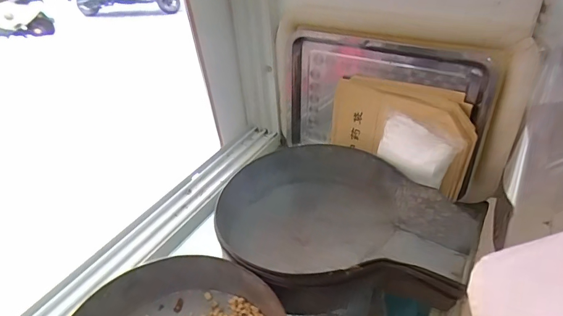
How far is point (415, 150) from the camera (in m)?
0.570
